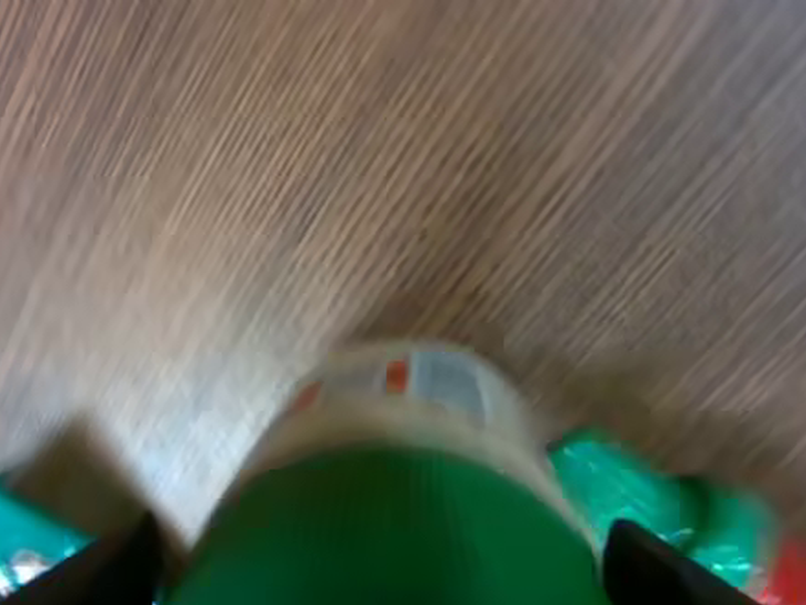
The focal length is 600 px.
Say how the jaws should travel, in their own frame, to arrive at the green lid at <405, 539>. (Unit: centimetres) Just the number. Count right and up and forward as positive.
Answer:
(+0.3, +2.1, -2.1)
